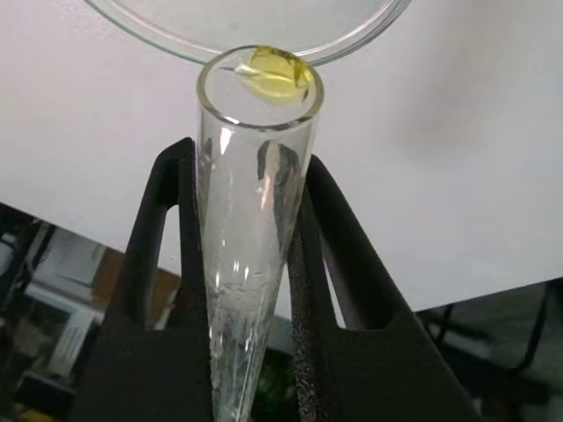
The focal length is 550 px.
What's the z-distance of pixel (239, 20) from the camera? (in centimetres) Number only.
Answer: 14.7
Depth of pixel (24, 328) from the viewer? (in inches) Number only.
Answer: 106.5
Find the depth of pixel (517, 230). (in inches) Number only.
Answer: 10.6
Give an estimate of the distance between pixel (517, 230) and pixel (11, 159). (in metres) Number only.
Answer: 0.320
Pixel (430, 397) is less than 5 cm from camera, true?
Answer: No
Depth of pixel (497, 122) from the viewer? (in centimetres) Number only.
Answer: 20.5
